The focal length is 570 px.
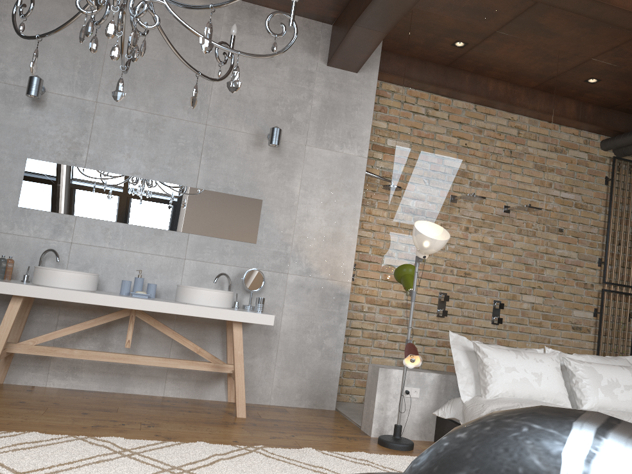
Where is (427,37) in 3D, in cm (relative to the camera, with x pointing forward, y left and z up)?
(464, -91, 163)

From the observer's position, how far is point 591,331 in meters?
4.89

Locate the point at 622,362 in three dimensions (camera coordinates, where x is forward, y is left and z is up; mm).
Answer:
(4617, -2491, -1016)

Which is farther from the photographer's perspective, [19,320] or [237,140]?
[237,140]

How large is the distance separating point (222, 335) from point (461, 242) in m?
2.09

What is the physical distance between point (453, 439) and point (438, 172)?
4306 mm

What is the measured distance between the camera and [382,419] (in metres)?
4.11

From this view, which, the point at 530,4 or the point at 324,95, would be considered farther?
the point at 324,95

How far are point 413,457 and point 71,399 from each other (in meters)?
2.39

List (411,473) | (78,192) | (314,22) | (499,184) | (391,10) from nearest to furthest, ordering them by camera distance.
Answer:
(411,473) → (391,10) → (78,192) → (499,184) → (314,22)

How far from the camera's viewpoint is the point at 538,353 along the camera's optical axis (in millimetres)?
4206

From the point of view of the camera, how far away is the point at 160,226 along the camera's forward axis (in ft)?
15.0

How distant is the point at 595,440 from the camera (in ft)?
1.18

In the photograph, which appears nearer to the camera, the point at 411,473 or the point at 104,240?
the point at 411,473

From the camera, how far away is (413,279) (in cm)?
419

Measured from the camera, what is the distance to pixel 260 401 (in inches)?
186

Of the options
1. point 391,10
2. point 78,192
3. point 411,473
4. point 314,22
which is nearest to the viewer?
point 411,473

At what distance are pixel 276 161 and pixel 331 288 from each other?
1193 millimetres

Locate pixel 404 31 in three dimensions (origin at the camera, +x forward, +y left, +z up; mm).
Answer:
(5034, -783, 1820)

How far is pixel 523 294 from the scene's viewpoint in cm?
473

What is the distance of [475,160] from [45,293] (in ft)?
11.1

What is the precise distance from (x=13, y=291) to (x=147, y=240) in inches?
42.4

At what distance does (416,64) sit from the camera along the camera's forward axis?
15.1 ft
